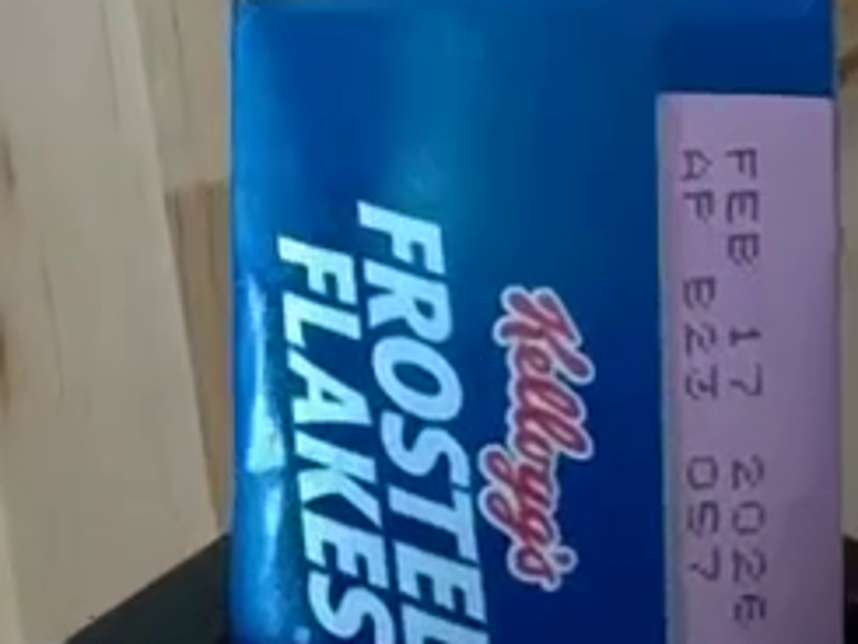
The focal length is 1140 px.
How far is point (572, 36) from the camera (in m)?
0.073
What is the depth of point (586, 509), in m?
0.073
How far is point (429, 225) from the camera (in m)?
0.074
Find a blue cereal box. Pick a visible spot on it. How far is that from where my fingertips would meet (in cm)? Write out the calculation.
Where the fingertips would meet: pixel (542, 560), depth ≈ 11.0 cm
Blue cereal box: pixel (537, 593), depth ≈ 7.3 cm
Forward = object depth - fingertip depth = 7.3 - 11.0 = -3.7 cm
Right of the fingertips ≈ -0.4 cm
Down from the fingertips ≈ -0.4 cm
Straight-line distance = √(forward² + right² + down²) = √((-3.7)² + (-0.4)² + (-0.4)²) = 3.7 cm
